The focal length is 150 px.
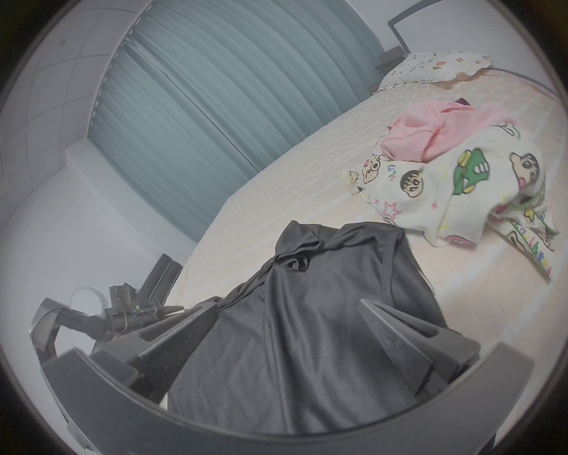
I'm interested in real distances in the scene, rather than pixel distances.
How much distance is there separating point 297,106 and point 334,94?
34.5 centimetres

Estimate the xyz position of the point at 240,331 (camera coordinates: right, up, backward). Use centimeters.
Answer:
(-7.4, -17.6, -22.7)

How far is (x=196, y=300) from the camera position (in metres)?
0.421

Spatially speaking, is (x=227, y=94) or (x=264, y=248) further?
(x=227, y=94)

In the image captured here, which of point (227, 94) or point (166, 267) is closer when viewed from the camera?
point (227, 94)

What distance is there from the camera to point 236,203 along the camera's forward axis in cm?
99.5

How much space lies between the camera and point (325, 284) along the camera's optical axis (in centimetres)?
19.5

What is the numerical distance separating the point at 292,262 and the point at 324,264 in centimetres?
5.3

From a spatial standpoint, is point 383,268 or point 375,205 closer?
point 383,268

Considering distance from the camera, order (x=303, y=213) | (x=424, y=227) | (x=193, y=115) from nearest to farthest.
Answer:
(x=424, y=227), (x=303, y=213), (x=193, y=115)

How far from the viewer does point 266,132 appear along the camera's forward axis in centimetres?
129.3

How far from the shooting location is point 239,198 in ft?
3.432

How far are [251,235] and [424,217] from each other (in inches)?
16.58

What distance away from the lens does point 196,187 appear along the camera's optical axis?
1703 millimetres

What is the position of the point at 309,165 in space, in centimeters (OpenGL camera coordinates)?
(9.9, 23.4, -54.9)

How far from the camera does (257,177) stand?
3.747 feet

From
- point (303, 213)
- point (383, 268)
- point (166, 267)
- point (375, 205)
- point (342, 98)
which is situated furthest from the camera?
point (166, 267)

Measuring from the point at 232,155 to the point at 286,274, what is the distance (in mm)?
1540

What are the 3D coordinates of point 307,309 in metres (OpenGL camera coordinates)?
(0.032, -0.106, -0.183)

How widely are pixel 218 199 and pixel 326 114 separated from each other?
1503 millimetres

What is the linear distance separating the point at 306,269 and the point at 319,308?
0.225 ft

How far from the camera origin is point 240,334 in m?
0.220

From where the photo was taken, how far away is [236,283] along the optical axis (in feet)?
1.121
